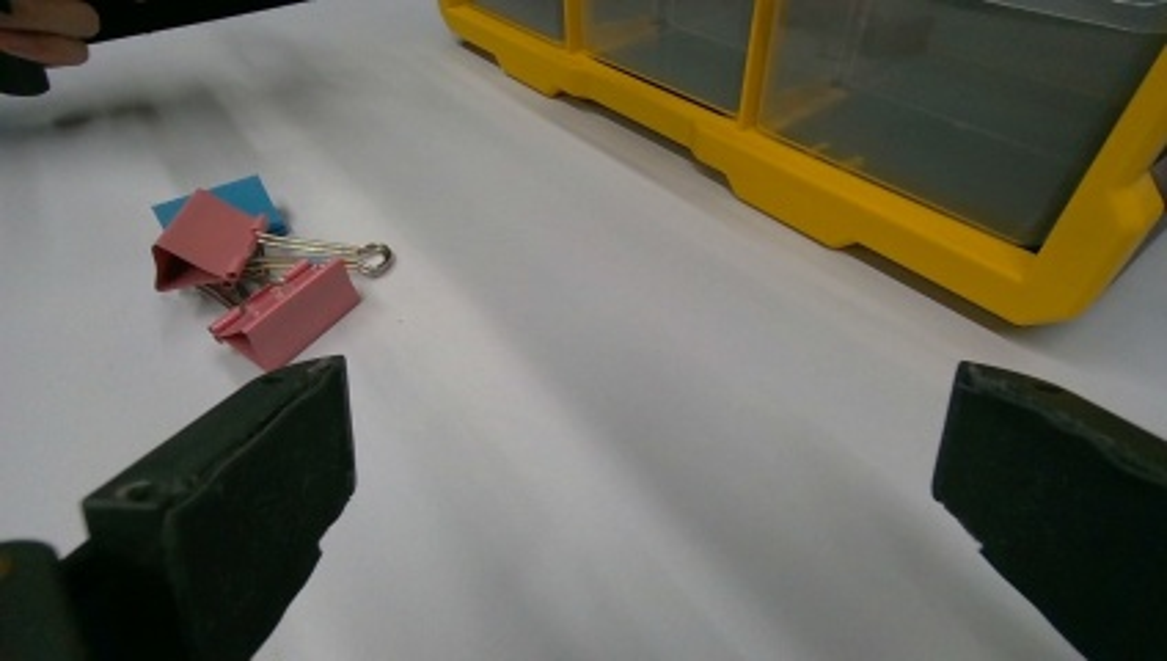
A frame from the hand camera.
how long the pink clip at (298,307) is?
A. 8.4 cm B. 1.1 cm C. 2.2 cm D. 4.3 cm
D

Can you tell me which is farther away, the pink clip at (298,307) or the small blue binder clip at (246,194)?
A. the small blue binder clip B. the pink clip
A

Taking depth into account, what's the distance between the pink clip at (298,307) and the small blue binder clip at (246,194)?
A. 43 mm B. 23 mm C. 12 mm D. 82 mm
D

